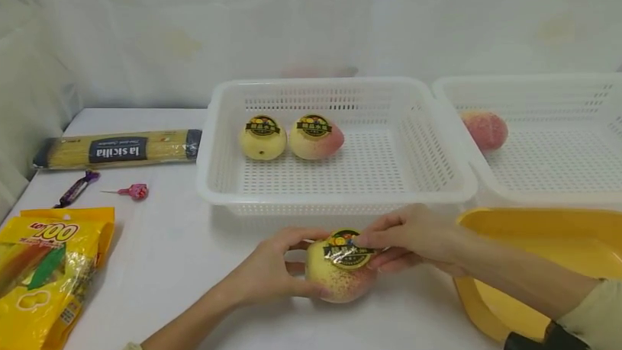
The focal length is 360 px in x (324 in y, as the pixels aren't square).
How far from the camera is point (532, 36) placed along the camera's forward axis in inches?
23.07

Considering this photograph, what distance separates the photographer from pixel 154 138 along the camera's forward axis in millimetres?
583

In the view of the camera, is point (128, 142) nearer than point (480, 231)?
No

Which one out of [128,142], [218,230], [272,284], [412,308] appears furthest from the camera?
[128,142]

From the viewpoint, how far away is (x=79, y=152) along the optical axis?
21.99 inches

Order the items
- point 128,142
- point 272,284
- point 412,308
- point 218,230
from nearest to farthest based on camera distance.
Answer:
point 272,284, point 412,308, point 218,230, point 128,142

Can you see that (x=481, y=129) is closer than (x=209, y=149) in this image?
No

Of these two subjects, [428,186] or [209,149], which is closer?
[209,149]

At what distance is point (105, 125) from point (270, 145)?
122.9cm

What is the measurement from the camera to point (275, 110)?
0.624 metres

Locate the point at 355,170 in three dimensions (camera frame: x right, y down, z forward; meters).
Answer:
(0.071, -0.009, 0.606)

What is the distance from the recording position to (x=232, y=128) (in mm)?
595

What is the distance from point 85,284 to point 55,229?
0.297ft

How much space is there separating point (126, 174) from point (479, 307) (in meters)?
0.543

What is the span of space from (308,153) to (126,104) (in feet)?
1.430

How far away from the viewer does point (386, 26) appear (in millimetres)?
569

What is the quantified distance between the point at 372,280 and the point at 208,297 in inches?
7.36

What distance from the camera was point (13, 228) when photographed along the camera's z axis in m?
0.441

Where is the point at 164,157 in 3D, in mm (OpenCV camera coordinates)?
(-246, -33, 578)

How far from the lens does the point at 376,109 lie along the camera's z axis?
64.7 centimetres

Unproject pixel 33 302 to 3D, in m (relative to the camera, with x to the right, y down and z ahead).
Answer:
(-0.312, 0.160, 0.390)

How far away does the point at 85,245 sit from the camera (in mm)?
434

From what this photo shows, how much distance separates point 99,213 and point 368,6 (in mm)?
524
